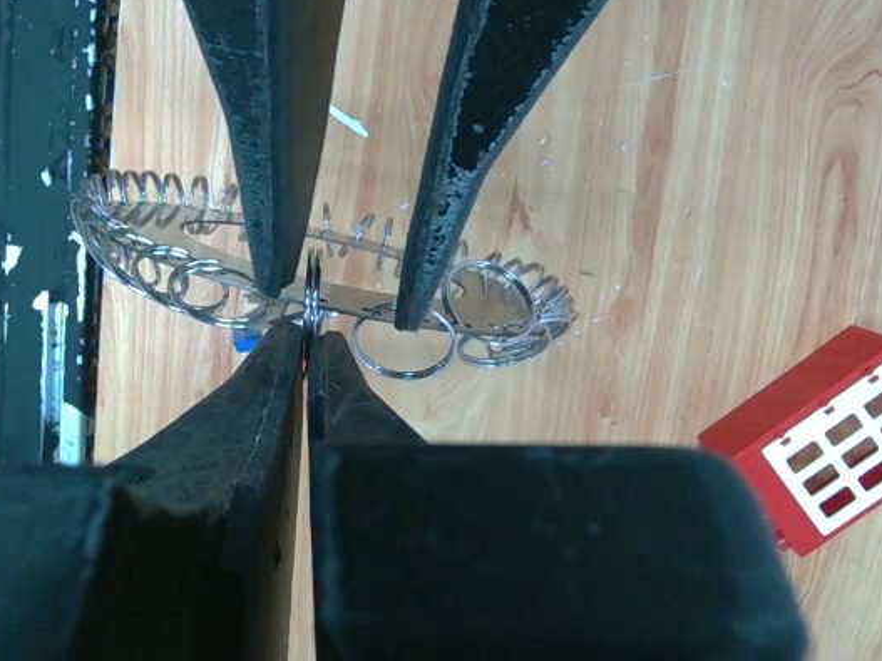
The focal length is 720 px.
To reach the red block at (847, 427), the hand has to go right.
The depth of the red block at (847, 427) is 0.333 metres.
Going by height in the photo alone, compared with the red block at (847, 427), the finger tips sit higher.
